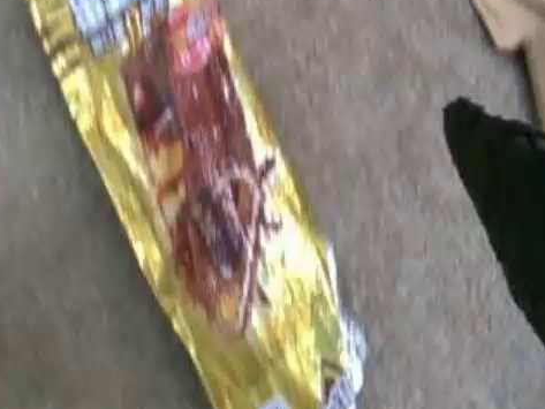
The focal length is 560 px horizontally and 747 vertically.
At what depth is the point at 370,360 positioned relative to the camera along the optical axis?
8.84 inches

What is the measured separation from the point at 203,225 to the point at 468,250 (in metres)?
0.123

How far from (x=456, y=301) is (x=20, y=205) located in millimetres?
174

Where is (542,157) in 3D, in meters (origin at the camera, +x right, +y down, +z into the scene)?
(0.045, -0.007, 0.105)

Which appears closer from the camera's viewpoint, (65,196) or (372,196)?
(65,196)

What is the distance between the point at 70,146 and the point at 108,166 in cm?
2.0

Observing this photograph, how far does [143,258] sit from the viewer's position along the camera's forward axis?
17.7 cm

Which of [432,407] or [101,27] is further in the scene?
[432,407]

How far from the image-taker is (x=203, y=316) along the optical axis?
18.2 cm

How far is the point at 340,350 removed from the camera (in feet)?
0.678

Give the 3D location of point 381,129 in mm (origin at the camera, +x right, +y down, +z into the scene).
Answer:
(45, -25, 250)

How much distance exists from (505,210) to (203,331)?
3.82 inches

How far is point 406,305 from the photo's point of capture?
236 mm

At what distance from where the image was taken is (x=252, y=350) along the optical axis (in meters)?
0.188

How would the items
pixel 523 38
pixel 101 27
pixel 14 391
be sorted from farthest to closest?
pixel 523 38, pixel 101 27, pixel 14 391

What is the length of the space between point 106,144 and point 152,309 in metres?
0.045

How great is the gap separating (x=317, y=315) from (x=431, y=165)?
0.279ft

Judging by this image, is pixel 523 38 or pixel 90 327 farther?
pixel 523 38

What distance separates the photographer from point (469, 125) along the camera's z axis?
12.4 cm

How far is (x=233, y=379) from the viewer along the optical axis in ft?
0.592

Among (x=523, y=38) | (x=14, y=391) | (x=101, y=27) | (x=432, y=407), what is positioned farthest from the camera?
(x=523, y=38)

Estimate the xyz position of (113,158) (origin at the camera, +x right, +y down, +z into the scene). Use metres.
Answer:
(-0.053, -0.011, 0.180)

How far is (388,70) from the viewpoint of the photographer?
259 millimetres
